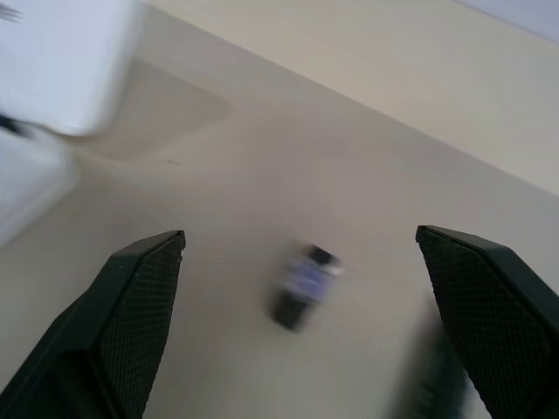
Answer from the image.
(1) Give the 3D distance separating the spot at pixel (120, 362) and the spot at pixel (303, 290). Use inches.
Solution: 4.1 inches
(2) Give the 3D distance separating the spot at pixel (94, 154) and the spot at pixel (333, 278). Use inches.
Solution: 5.6 inches
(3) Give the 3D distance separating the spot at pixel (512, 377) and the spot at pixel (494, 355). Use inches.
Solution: 0.2 inches
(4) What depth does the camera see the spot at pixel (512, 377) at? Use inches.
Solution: 2.5 inches
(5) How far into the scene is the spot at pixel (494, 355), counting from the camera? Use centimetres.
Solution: 6.8 centimetres
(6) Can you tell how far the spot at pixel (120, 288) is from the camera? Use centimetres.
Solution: 6.6 centimetres
